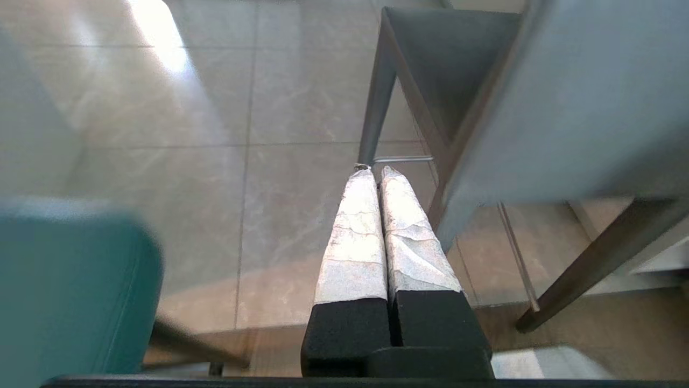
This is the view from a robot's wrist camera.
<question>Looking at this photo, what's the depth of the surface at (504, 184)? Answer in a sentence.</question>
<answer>The distance from the camera to the surface at (504, 184) is 39.4 centimeters.</answer>
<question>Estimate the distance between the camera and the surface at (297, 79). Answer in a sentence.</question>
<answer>From the viewpoint of this photo, the surface at (297, 79) is 145.3 centimeters away.</answer>
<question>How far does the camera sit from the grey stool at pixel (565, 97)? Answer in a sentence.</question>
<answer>As far as I can tell, the grey stool at pixel (565, 97) is 30.3 centimeters from the camera.</answer>
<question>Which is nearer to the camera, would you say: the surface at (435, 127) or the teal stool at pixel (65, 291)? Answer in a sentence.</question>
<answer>Between the surface at (435, 127) and the teal stool at pixel (65, 291), the one more in the foreground is the teal stool at pixel (65, 291).</answer>
